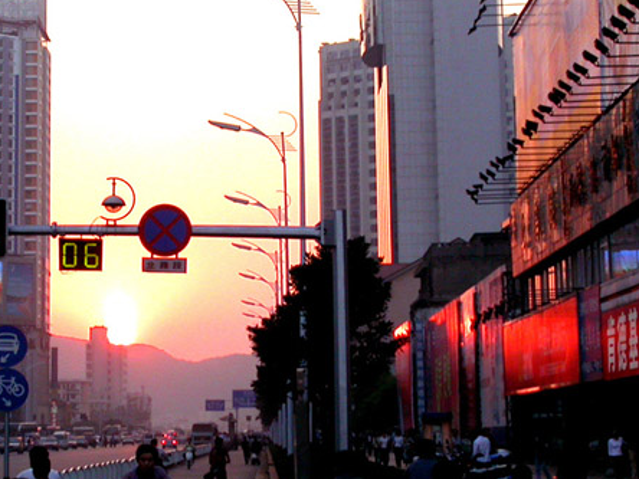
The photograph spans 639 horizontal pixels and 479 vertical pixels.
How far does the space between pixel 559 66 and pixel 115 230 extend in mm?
25334

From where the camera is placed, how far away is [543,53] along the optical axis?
4957 centimetres

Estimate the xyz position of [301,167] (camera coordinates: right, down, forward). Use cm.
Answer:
(-57, -226, 4460)

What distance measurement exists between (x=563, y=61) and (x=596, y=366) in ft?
34.7

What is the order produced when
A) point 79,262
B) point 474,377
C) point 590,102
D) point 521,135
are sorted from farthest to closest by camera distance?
point 474,377
point 521,135
point 590,102
point 79,262

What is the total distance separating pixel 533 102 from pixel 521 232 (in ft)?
17.8

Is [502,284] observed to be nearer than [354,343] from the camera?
No

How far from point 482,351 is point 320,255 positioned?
1834 centimetres

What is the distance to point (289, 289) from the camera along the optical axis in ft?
193

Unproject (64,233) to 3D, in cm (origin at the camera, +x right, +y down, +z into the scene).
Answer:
(-444, -10, 2446)

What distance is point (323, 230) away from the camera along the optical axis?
25284 millimetres

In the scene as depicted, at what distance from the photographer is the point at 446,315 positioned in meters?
74.0

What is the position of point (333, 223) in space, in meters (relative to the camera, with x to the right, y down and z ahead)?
(0.24, -0.28, 25.34)

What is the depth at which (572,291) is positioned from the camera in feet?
151

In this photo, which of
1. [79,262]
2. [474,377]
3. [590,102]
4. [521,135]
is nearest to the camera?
[79,262]

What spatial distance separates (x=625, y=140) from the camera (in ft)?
125

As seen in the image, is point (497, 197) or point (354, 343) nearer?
point (354, 343)

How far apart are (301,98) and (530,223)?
12840 millimetres

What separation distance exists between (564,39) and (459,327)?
25.9 metres

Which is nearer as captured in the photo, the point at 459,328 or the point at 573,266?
the point at 573,266

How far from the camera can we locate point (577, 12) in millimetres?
44572

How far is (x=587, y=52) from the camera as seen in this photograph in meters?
38.8

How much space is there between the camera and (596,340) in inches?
1626
